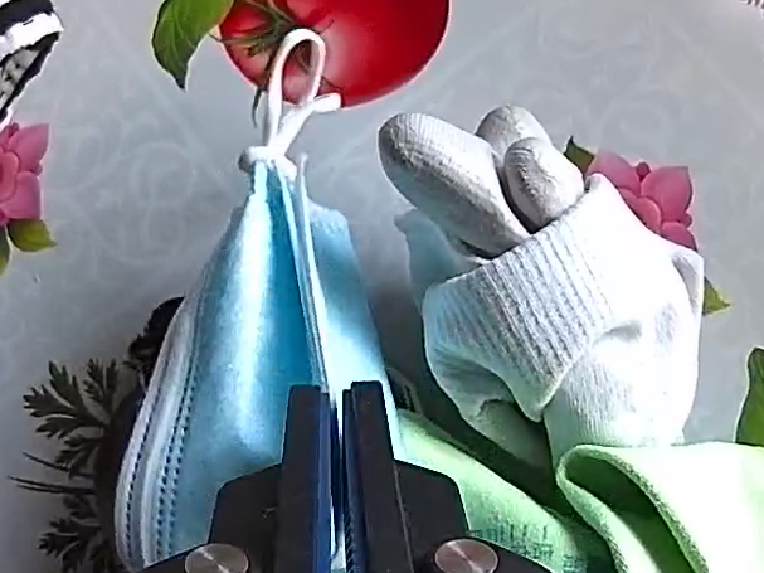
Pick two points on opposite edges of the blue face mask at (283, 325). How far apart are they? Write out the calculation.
True size ≈ 4.0 cm
Edges: (192, 290), (384, 365)
Size in the image = sqrt((384 - 192)^2 + (365 - 290)^2) = 206 px
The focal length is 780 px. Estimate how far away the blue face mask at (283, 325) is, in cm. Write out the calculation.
Depth = focal length * true size / size in the image = 780 * 4.0 / 206 = 15.1 cm
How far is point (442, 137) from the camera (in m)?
0.144
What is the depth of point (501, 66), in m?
0.208
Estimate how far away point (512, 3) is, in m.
0.213
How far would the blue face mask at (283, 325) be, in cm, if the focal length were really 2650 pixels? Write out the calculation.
Depth = focal length * true size / size in the image = 2650 * 4.0 / 206 = 51.5 cm
